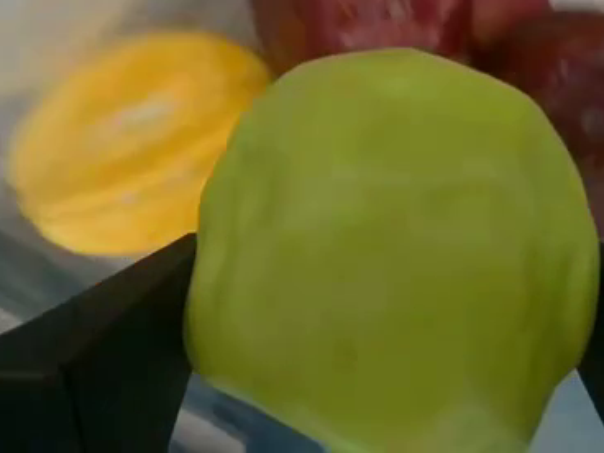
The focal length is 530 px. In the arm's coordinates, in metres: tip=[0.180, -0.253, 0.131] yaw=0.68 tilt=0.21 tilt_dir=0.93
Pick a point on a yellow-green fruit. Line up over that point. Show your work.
Yellow-green fruit: pixel (391, 248)
Going straight down, the gripper lands at: (384, 256)
Error right in the picture ≈ -0.007 m
Error up in the picture ≈ 0.016 m
Picture right, in the arm's axes = (cos(yaw), sin(yaw)) = (cos(0.68), sin(0.68)) = (0.778, 0.629)
Picture up, in the arm's axes = (-sin(yaw), cos(yaw)) = (-0.629, 0.778)
Move = error right × picture right + error up × picture up = -0.007 × (0.778, 0.629) + 0.016 × (-0.629, 0.778) = (-0.016, 0.008) m
Target = tip + move = (0.180, -0.253) + (-0.016, 0.008) = (0.164, -0.245) m
Distance to move = √((-0.016)² + 0.008²) = 0.018 m
Lined up already (within 0.02 m)? 0.018 < 0.02, so yes
